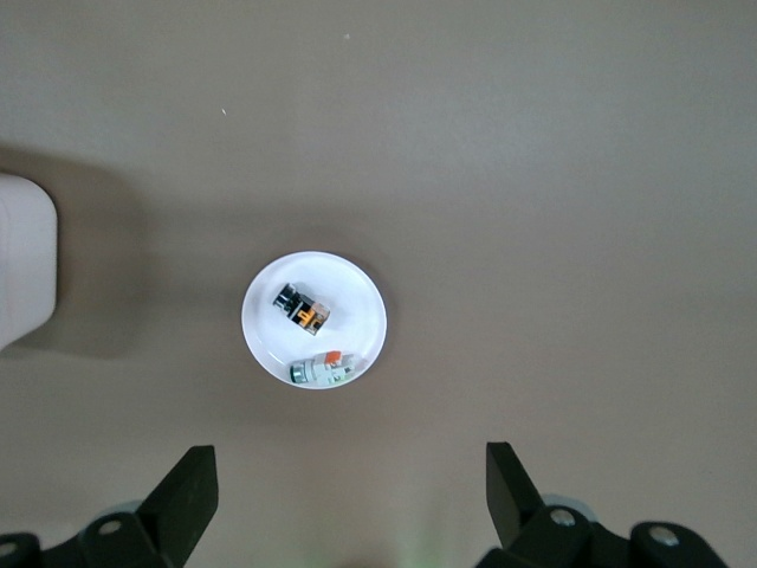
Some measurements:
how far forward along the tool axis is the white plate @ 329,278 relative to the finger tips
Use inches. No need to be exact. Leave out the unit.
17
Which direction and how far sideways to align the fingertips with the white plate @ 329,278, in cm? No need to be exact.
5 to the left
